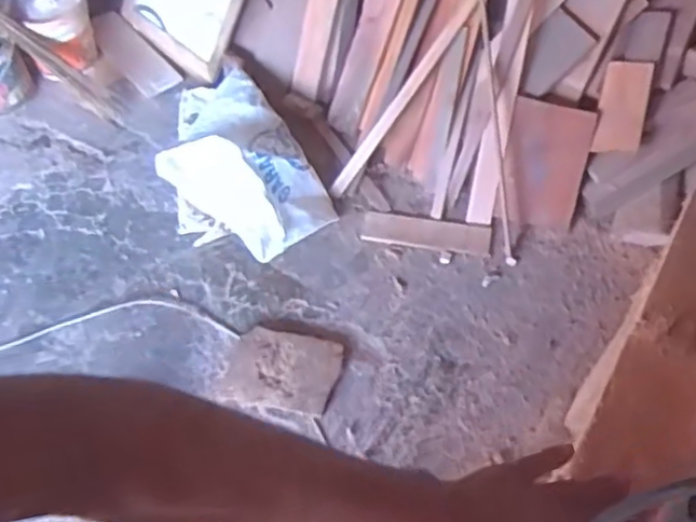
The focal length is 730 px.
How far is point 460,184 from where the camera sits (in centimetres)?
179.5

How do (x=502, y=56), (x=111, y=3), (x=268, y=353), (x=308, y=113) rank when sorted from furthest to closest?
(x=111, y=3), (x=308, y=113), (x=502, y=56), (x=268, y=353)

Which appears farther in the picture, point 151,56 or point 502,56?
point 151,56

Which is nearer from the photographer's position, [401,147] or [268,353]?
[268,353]

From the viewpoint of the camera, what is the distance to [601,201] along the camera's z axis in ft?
5.68

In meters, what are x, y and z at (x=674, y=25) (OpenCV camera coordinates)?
(0.781, -0.563, 1.737)

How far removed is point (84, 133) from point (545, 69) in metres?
1.18

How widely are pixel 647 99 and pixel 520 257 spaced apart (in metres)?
0.47

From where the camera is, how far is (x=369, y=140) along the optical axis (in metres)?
1.82

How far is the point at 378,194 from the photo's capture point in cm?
183.0

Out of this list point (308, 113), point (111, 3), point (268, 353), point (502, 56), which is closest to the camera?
point (268, 353)

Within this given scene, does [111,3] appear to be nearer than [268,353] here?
No

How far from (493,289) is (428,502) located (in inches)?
50.63

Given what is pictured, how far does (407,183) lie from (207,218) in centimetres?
50.0

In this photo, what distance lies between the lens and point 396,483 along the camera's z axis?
0.44 m

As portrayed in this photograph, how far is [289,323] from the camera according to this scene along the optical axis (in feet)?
5.36

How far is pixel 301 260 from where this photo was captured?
175.4 cm

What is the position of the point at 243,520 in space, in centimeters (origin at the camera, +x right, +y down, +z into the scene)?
(-5.9, 14.6, 41.4)

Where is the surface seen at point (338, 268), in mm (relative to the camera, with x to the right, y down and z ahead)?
(-23, 16, 1725)

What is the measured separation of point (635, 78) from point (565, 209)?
34.0 cm

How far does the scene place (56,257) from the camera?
170.7cm

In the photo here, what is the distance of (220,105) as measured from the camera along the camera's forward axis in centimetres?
186.9

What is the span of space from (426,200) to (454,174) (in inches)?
3.69
